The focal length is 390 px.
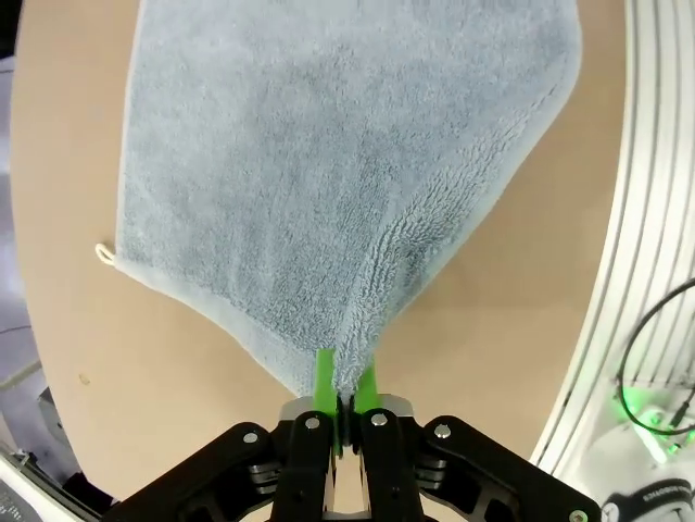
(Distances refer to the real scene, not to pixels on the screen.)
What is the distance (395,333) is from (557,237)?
0.13m

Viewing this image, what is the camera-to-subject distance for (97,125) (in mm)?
289

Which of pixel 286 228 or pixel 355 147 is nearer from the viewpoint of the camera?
pixel 355 147

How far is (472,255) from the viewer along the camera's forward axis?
0.836 ft

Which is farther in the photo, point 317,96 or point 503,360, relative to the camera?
point 503,360

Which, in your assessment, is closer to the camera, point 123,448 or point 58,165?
point 58,165

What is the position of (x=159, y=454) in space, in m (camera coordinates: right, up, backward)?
(-0.226, -0.224, -0.405)

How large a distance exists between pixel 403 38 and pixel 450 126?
63mm

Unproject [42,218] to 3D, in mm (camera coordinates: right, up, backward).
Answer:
(-330, 55, -338)

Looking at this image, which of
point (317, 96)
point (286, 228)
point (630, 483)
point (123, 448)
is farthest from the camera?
point (123, 448)

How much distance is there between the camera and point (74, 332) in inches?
14.77

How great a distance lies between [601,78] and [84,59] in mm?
424

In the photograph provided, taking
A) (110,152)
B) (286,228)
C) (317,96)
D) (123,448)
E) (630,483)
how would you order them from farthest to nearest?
(123,448) → (630,483) → (110,152) → (286,228) → (317,96)

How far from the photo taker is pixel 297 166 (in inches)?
9.95

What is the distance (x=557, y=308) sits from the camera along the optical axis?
252 millimetres

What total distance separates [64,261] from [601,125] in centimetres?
49.4

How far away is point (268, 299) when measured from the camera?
0.29 m

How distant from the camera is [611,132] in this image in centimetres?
20.7

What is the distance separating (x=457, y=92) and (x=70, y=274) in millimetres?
401

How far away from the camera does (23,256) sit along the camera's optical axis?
0.37 metres

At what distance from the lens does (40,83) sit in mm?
292

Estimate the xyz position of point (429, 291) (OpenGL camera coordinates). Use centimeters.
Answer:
(5.8, -1.6, -26.9)

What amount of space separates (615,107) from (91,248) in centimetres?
45.3
